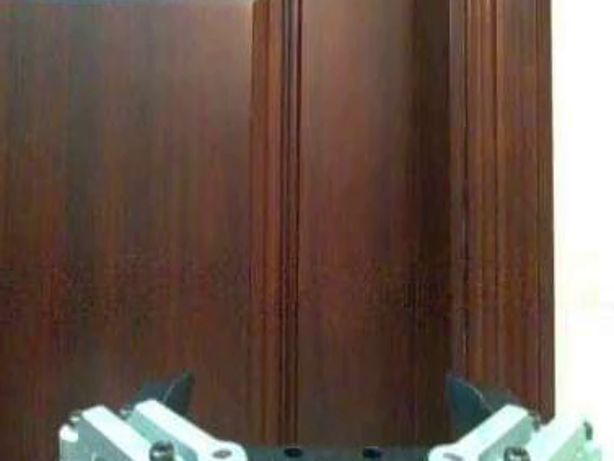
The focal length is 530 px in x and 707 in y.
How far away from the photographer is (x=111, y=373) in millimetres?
495

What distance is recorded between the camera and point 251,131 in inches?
20.02

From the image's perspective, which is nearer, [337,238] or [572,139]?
[572,139]

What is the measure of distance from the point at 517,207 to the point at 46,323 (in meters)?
0.422

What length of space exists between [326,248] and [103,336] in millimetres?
220

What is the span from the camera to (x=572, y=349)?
0.433 m

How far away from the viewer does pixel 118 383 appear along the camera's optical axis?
19.50 inches

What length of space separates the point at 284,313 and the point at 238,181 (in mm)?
104

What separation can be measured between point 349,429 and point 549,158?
0.842 ft

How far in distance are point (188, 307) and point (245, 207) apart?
89mm

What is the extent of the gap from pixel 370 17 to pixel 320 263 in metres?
0.187

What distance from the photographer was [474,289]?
43.1cm

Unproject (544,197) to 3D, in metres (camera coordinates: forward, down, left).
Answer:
(0.422, -0.020, -0.187)

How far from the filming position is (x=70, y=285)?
0.492 m

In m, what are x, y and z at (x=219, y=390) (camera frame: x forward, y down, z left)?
(0.504, 0.113, 0.084)

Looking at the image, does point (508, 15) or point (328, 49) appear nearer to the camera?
point (508, 15)

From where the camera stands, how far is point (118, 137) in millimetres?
497

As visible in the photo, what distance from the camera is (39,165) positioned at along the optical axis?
489 mm

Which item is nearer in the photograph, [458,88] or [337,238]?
[458,88]

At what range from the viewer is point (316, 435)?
0.511 meters

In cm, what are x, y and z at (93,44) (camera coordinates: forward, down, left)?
(49.5, -13.3, 20.4)
